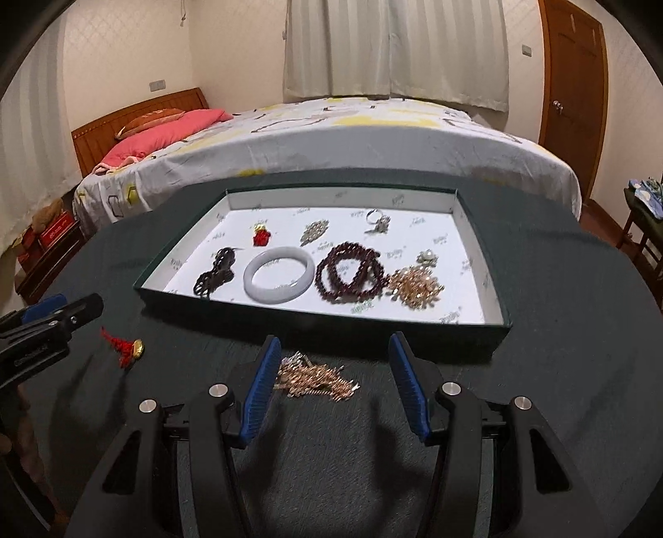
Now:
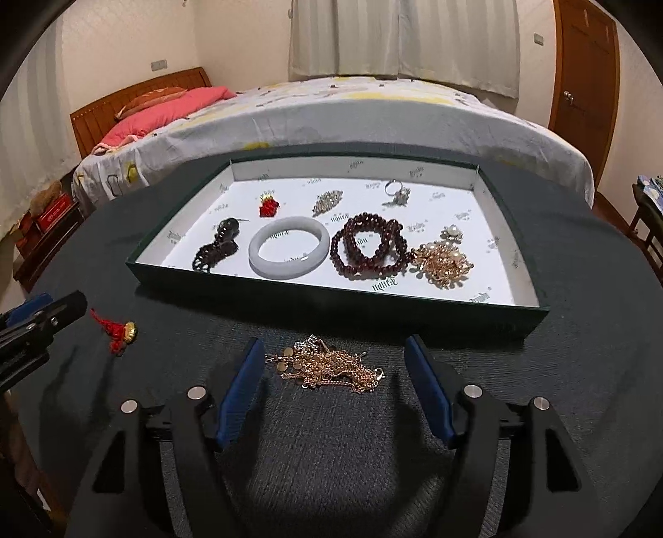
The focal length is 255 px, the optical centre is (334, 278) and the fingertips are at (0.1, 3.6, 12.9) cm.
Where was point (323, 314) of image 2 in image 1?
[306, 334]
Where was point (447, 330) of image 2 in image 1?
[415, 347]
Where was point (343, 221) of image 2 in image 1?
[327, 250]
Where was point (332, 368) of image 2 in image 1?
[313, 380]
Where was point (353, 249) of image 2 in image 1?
[334, 276]
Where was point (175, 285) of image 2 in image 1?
[177, 309]
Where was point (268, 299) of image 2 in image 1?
[259, 321]
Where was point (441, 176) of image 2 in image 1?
[421, 202]
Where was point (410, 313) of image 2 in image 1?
[383, 333]
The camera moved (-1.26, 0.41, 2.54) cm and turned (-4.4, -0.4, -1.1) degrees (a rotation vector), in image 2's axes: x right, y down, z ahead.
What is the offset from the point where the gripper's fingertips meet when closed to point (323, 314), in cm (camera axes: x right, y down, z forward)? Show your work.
In image 1: (306, 334)
Lens distortion: small
Without the rotation = (306, 334) rotated by (4.4, 0.4, 1.1) degrees = (307, 313)
Disparity in x = 307 - 323 = -16 px
Pixels from centre = 307 - 334 = -27 px
Depth = (focal length · move right - pixels from centre · move ahead) / disparity = (255 · (-1.26) - (-27) · 2.54) / (-16) = (-321.3 - (-68.58)) / (-16) = -252.72 / (-16) = 15.8 cm
Right of the camera = (x - centre x) · depth / focal length = (323 - 334) · 15.8 / 255 = -0.7 cm
Down from the camera = (y - centre y) · depth / focal length = (314 - 278) · 15.8 / 255 = 2.2 cm
Offset = (right, down, depth) - fingertips = (-0.7, 2.2, 15.8) - (0.1, 3.6, 12.9) = (-0.8, -1.4, 2.9) cm
Would closing now pinch that exact spot? no
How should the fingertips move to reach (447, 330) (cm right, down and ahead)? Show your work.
In image 1: (415, 347)
Lens distortion: too large to triangulate
Depth ≈ 14.3 cm
Right of the camera ≈ 6.9 cm
Down from the camera ≈ 3.2 cm
Offset = (right, down, depth) - fingertips = (6.9, 3.2, 14.3) - (0.1, 3.6, 12.9) = (6.8, -0.4, 1.4) cm
Would closing now pinch that exact spot? no
